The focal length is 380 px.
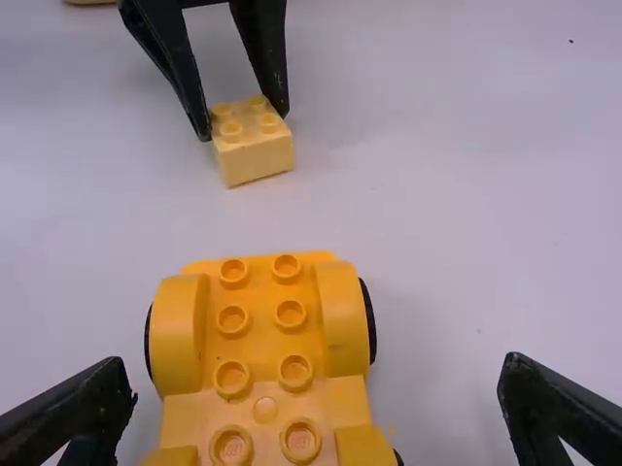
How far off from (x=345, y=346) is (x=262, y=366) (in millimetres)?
22

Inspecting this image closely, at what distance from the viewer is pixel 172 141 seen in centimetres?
19.4

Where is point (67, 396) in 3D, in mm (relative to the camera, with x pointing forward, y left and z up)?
(73, 47, -31)

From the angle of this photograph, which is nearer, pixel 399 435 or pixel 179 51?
pixel 399 435

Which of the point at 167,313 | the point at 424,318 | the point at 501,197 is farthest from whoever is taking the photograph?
the point at 501,197

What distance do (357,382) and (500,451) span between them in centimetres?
4.8

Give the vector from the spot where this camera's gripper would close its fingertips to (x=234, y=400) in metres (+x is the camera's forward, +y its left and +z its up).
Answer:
(-0.001, 0.020, -0.005)

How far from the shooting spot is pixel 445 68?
240mm

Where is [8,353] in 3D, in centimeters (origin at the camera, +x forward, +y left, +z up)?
(12.4, 10.0, -3.8)

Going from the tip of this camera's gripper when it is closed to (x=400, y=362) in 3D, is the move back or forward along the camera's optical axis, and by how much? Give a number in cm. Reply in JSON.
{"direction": "forward", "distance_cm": 2.7}

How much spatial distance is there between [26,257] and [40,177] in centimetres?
4.9

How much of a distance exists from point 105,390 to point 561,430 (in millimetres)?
95

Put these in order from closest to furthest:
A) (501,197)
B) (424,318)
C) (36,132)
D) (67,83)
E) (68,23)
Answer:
(424,318), (501,197), (36,132), (67,83), (68,23)

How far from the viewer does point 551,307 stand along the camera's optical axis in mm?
134

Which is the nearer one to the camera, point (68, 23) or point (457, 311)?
point (457, 311)

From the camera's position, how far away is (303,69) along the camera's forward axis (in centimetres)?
24.0

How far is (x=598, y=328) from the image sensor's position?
0.423 ft

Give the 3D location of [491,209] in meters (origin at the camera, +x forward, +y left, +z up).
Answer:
(0.164, -0.077, 0.012)

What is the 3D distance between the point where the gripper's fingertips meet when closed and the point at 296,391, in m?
0.006

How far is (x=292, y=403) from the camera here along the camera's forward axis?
9.3 centimetres

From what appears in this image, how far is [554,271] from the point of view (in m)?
0.144

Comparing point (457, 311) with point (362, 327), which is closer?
point (362, 327)

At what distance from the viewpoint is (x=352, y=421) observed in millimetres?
90

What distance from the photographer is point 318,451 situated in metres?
0.085

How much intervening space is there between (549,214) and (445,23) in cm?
19.1

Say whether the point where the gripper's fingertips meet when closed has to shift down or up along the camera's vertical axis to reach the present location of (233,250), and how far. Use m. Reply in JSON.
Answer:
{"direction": "up", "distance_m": 0.030}

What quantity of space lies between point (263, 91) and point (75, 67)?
14.9 centimetres
